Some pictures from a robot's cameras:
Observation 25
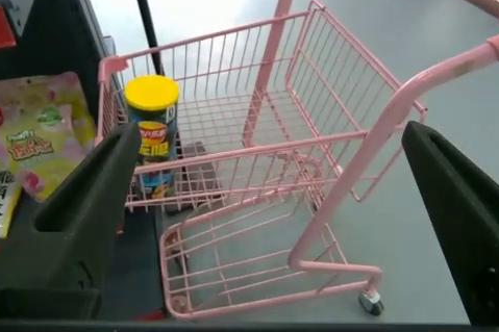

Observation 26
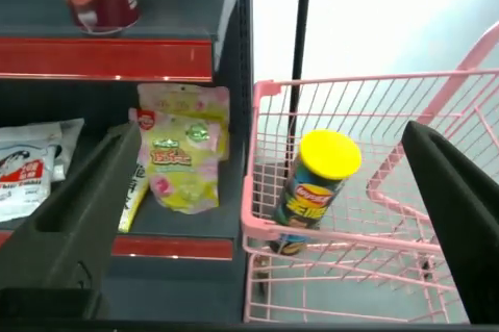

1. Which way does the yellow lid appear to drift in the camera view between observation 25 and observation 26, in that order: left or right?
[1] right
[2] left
1
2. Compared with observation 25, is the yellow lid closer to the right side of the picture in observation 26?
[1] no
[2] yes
2
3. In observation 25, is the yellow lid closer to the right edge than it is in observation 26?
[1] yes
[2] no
2
